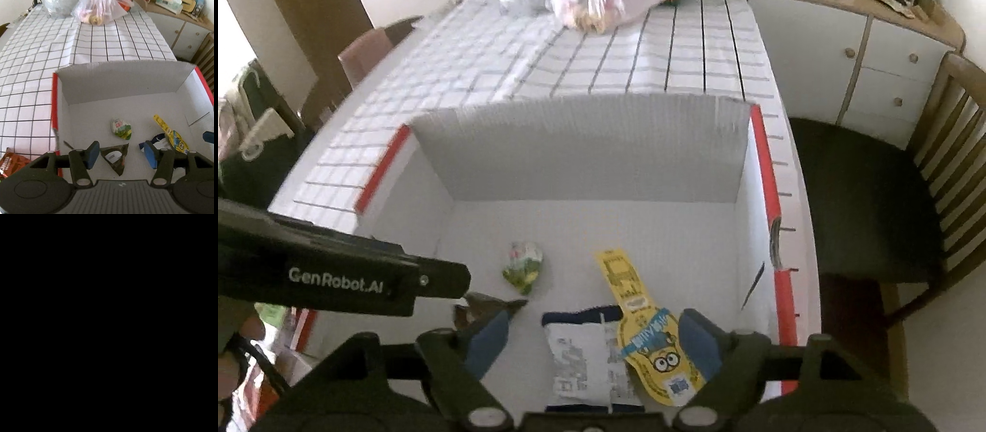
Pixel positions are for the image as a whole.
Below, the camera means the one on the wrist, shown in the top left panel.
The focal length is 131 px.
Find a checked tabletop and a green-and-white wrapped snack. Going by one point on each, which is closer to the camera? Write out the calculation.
Checked tabletop: at (36, 66), depth ≈ 29.8 cm
Green-and-white wrapped snack: at (121, 129), depth ≈ 24.5 cm
Comparison: 24.5 < 29.8
Answer: green-and-white wrapped snack
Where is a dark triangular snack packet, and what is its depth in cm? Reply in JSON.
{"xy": [116, 157], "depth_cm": 19.7}
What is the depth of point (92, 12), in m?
0.368
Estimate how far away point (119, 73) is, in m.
0.218
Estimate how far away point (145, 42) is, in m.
0.404
